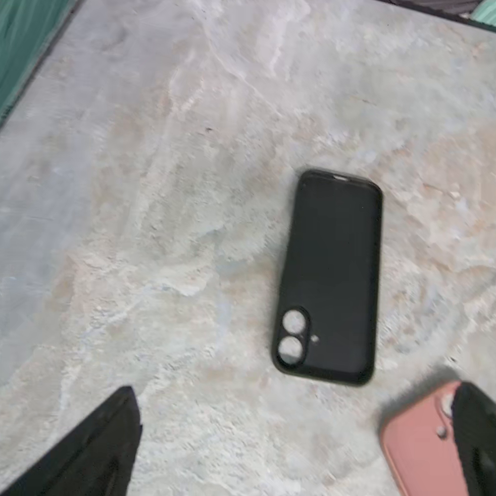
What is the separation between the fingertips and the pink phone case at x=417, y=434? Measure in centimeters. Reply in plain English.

Straight-line range from the fingertips to the pink phone case at x=417, y=434: 19 centimeters.

